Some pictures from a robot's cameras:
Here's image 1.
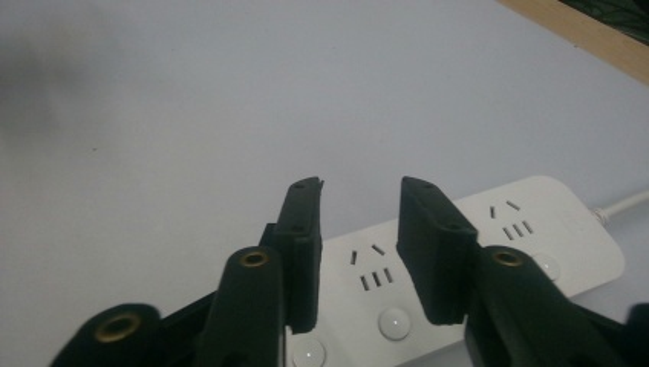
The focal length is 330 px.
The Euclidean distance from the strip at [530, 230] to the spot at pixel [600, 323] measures 5.3 in.
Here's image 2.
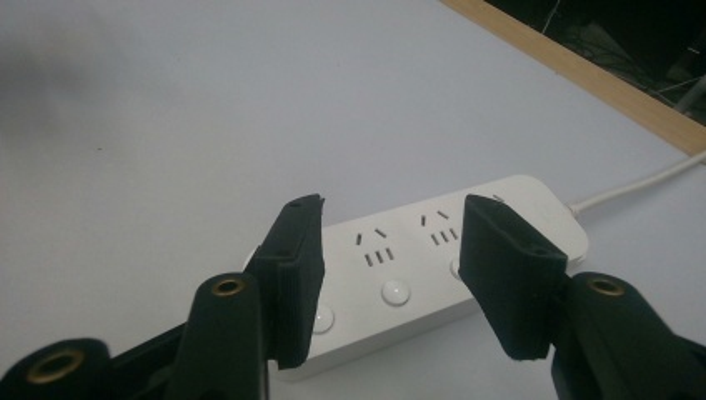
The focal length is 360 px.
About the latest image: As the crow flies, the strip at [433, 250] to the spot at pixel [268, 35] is 12.2 in.
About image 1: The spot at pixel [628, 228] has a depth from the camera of 8.5 in.
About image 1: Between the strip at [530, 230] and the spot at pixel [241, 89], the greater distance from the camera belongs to the spot at pixel [241, 89].
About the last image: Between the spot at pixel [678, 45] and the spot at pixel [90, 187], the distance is 79.9 in.
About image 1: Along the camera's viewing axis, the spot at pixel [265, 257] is 2.7 in out.
